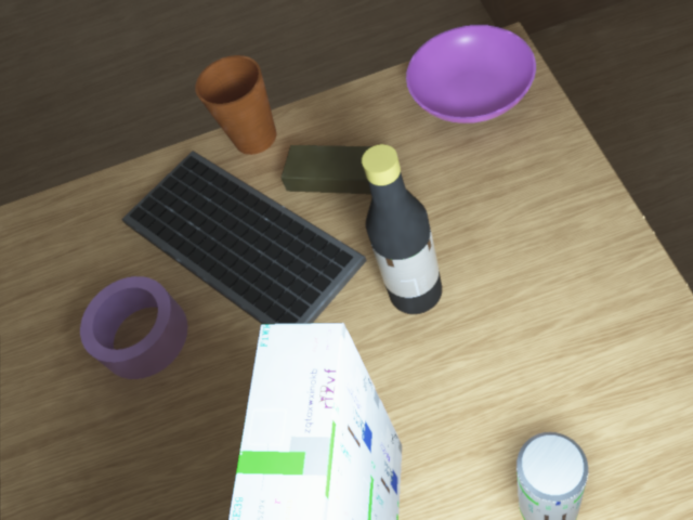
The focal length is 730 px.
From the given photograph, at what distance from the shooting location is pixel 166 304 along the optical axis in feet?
2.647

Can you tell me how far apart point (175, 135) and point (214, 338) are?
1508 millimetres

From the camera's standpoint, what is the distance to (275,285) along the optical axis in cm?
82.7

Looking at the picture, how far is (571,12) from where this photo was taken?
6.880ft

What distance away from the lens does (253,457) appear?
454 millimetres

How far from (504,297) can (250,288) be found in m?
0.283

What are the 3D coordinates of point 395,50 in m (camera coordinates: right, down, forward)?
(0.149, -0.635, 2.211)

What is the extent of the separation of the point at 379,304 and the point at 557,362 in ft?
0.652

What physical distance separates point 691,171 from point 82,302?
1490 mm

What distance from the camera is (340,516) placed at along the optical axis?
467 millimetres

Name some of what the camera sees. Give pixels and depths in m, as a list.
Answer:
- keyboard [244, 243]: 0.867 m
- bottle [401, 235]: 0.667 m
- bowl [471, 74]: 0.949 m
- can [551, 477]: 0.544 m

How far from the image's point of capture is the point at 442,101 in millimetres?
935

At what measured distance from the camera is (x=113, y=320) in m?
0.851

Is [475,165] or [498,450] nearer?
[498,450]

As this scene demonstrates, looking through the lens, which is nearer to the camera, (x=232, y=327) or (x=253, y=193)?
(x=232, y=327)

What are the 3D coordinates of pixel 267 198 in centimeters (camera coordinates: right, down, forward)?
(-9.6, -7.5, 89.9)

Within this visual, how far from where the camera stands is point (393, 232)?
66.4cm

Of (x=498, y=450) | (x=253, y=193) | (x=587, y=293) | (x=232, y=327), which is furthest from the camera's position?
(x=253, y=193)
